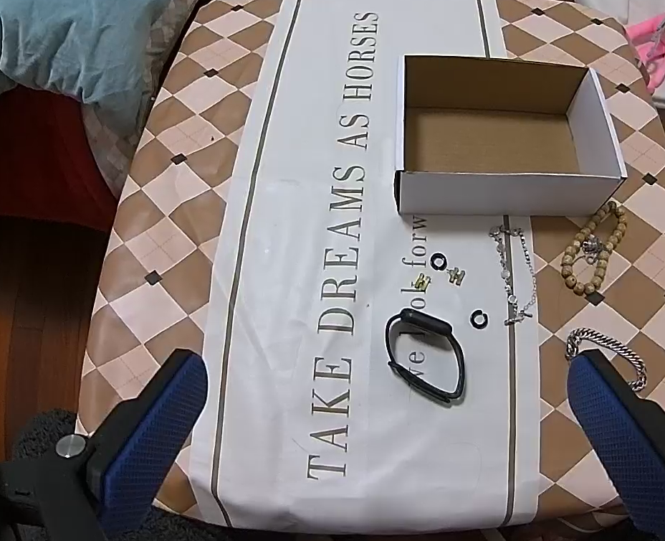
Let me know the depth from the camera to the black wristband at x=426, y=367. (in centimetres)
32.4 centimetres
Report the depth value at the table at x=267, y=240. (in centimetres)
37.4 centimetres
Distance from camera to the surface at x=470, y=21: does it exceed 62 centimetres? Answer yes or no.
no
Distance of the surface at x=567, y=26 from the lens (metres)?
0.419 metres
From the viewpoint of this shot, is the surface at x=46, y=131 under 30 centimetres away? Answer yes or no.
no
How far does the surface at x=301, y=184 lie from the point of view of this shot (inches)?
15.3 inches
